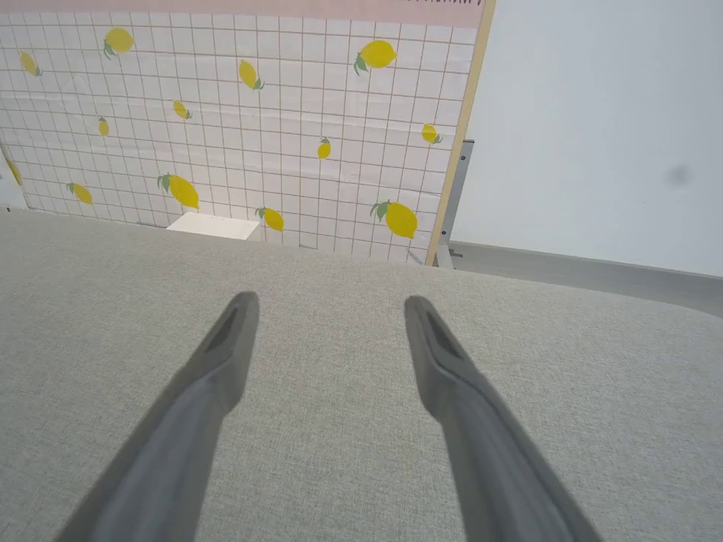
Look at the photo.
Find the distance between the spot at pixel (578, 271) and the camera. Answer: 1167 millimetres or so.
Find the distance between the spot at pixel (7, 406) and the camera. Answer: 223 millimetres or so.
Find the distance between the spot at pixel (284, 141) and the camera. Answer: 882 millimetres or so.
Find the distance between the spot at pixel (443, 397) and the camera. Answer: 82 millimetres or so.
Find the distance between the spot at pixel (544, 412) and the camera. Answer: 279 millimetres or so.
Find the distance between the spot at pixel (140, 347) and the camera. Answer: 281 millimetres or so.
